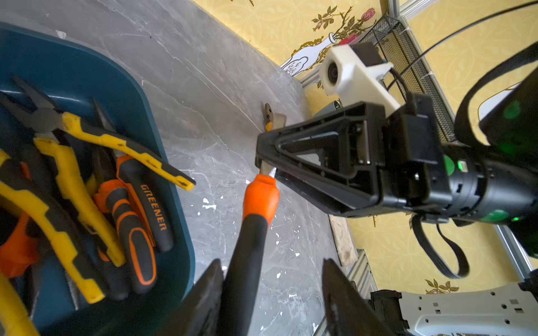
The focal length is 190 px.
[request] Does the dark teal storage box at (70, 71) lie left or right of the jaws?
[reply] Confirmed: left.
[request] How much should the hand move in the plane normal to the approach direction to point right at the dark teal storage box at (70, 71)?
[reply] The gripper should go 19.1 cm to the left and 7.9 cm up.
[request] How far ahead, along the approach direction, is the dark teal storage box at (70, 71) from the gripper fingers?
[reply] That'd be 13.4 cm.
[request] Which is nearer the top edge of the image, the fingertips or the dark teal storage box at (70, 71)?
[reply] The dark teal storage box at (70, 71) is closer to the top edge than the fingertips.
